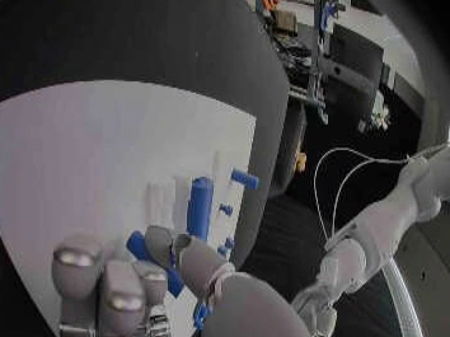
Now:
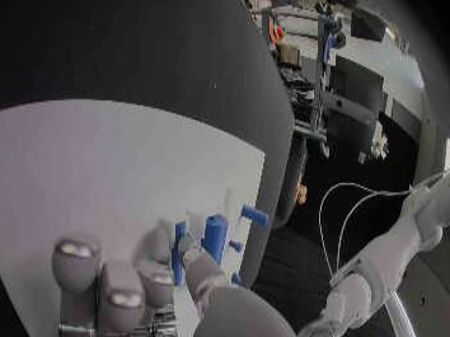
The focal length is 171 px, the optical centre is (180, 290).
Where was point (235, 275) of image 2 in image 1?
[229, 240]
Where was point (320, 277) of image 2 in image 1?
[318, 246]
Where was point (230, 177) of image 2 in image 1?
[220, 142]
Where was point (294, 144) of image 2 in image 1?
[291, 110]
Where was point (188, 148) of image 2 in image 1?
[177, 116]
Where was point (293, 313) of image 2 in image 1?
[288, 278]
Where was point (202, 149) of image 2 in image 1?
[191, 116]
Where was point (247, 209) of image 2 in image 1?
[238, 172]
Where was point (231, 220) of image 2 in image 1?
[220, 183]
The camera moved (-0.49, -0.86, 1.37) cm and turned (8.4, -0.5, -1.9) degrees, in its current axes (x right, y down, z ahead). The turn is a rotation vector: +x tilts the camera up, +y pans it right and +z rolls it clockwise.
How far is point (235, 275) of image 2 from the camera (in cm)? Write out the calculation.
In image 1: (229, 240)
Lens distortion: too large to triangulate
Estimated depth ≈ 33.3 cm
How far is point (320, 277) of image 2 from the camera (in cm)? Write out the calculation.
In image 1: (318, 246)
Lens distortion: too large to triangulate
Estimated depth ≈ 168.4 cm
